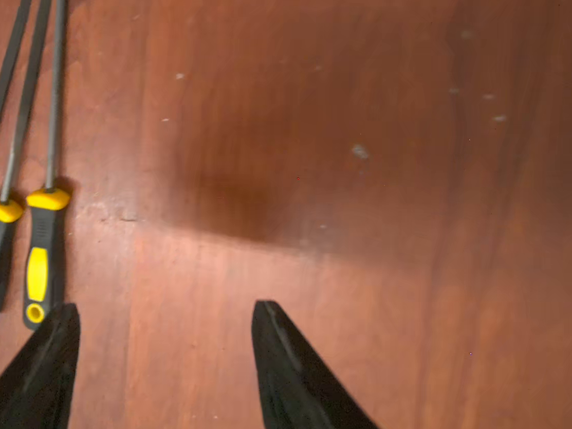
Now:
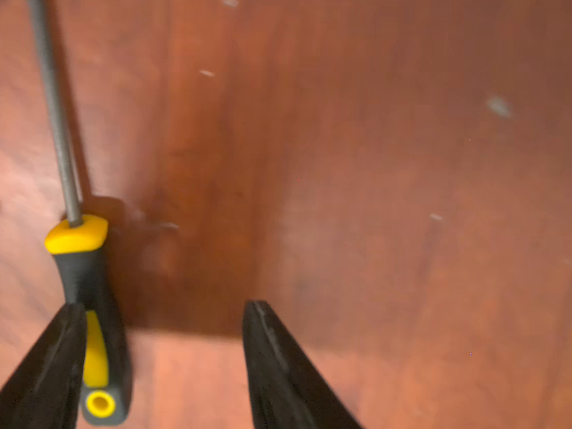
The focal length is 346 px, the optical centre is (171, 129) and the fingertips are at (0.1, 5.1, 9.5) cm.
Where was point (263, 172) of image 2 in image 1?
[202, 187]
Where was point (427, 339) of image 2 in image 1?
[324, 321]
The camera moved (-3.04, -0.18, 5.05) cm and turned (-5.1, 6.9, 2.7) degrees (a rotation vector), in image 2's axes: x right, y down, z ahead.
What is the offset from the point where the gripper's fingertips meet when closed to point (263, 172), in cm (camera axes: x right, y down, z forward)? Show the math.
In image 1: (202, 187)
Lens distortion: small
Corrected for the turn = (202, 187) rotated by (5.1, -6.9, -2.7) degrees = (162, 155)
Disparity in x = 162 - 263 = -101 px
Pixels from centre = 162 - 171 = -9 px
Depth = (focal length · move right - pixels from centre · move ahead) / disparity = (346 · (-3.04) - (-9) · 5.05) / (-101) = (-1051.84 - (-45.45)) / (-101) = -1006.39 / (-101) = 10.0 cm
Right of the camera = (x - centre x) · depth / focal length = (263 - 171) · 10.0 / 346 = 2.7 cm
Down from the camera = (y - centre y) · depth / focal length = (172 - 129) · 10.0 / 346 = 1.2 cm
Offset = (right, down, depth) - fingertips = (2.7, 1.2, 10.0) - (0.1, 5.1, 9.5) = (2.6, -3.9, 0.5) cm
Is that point where the fingertips would close? no
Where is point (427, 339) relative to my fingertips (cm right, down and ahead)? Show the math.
In image 1: (324, 321)
Lens distortion: small
Corrected for the turn = (324, 321) rotated by (5.1, -6.9, -2.7) degrees = (279, 269)
Disparity in x = 279 - 427 = -148 px
Pixels from centre = 279 - 171 = 108 px
Depth = (focal length · move right - pixels from centre · move ahead) / disparity = (346 · (-3.04) - 108 · 5.05) / (-148) = (-1051.84 - 545.4) / (-148) = -1597.24 / (-148) = 10.8 cm
Right of the camera ≈ 8.0 cm
Down from the camera ≈ 6.1 cm
Offset = (right, down, depth) - fingertips = (8.0, 6.1, 10.8) - (0.1, 5.1, 9.5) = (7.9, 1.0, 1.3) cm
Is that point where the fingertips would close? no
